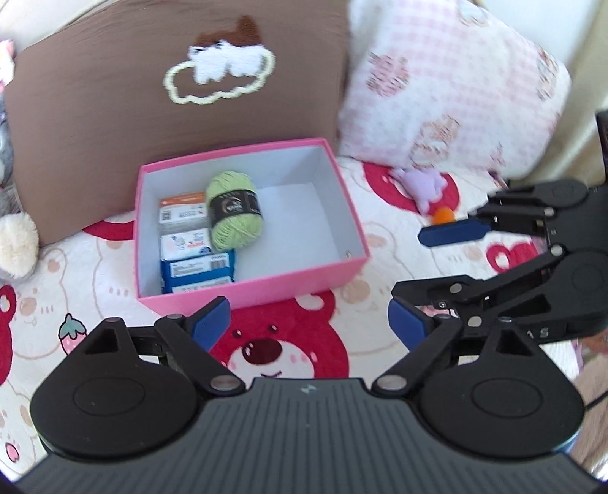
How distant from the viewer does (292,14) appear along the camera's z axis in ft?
0.999

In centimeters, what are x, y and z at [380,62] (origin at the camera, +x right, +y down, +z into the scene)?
(12.0, -27.7, 38.7)

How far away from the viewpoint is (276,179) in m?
0.483

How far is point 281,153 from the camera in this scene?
1.400 ft

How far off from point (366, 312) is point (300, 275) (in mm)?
146

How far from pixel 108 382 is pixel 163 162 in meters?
0.386

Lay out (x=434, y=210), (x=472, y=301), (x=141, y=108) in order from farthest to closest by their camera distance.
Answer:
1. (x=434, y=210)
2. (x=141, y=108)
3. (x=472, y=301)

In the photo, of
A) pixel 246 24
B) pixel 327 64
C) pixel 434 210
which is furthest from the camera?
pixel 434 210

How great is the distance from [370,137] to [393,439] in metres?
0.514

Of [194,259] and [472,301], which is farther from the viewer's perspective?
[194,259]

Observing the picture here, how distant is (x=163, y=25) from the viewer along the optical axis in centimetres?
28.2

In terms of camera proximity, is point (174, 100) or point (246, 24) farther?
point (174, 100)

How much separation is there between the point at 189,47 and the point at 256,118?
0.487 ft

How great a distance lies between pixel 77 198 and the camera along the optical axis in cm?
35.5

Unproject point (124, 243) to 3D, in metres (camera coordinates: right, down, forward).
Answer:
(-0.307, 0.015, 0.410)

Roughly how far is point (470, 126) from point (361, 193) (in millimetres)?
289

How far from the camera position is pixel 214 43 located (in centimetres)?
30.7

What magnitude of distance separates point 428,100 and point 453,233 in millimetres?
358

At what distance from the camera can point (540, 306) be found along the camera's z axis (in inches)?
3.64

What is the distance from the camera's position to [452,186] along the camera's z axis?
0.573 meters

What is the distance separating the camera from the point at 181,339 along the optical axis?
0.080m

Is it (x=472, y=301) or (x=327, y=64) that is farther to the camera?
(x=327, y=64)

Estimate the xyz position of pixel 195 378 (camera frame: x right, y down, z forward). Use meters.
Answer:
(-0.027, 0.035, 0.059)
